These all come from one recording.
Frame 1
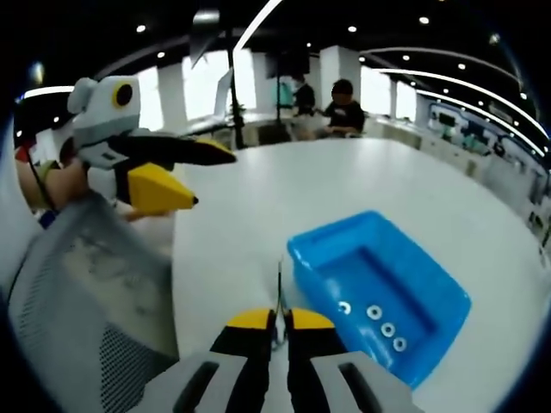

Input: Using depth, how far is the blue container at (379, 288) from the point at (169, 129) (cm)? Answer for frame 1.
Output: 425.0
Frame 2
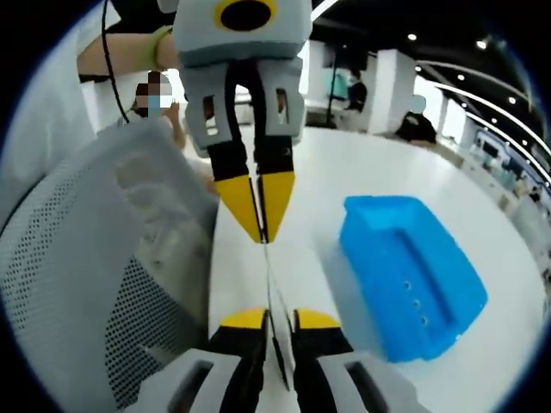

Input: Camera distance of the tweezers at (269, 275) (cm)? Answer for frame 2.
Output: 16.7
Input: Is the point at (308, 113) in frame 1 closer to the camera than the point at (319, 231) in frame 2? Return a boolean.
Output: False
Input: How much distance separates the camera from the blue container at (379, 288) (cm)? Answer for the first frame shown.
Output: 17.0
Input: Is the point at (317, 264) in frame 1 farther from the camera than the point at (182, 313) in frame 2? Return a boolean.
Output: True
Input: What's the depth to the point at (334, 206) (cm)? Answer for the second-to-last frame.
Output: 31.1
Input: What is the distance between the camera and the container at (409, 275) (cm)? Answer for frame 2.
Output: 16.0
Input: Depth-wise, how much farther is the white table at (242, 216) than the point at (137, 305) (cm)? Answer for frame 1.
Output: 16.7
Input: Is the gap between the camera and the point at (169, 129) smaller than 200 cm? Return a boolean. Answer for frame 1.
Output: False
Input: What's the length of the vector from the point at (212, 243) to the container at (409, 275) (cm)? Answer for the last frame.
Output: 23.8
